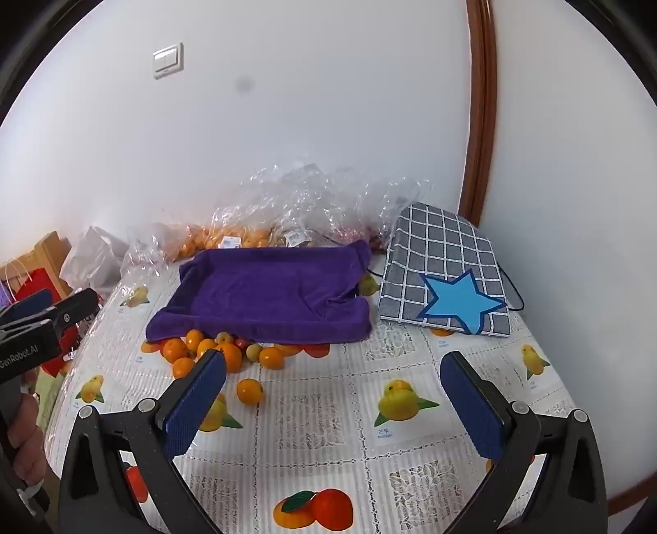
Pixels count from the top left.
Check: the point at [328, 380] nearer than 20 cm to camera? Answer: no
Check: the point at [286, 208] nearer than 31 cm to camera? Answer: no
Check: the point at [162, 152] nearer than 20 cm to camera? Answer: no
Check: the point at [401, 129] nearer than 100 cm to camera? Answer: yes
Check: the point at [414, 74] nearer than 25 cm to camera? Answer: no
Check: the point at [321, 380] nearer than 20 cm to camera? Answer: no
